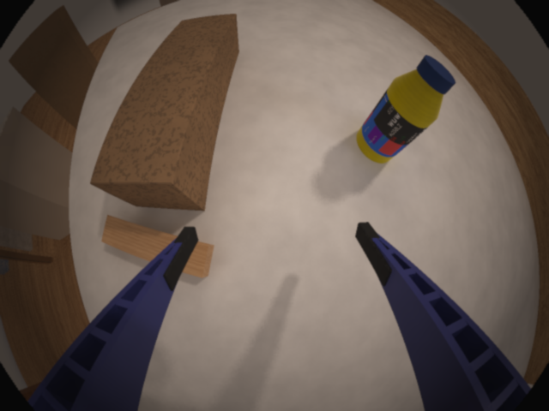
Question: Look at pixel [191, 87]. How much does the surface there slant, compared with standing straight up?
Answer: 90 degrees

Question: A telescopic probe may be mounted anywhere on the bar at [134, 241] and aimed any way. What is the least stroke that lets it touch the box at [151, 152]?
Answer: 1.6 cm

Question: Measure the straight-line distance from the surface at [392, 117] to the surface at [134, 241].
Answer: 23.7 cm

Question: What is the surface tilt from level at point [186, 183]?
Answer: 90 degrees

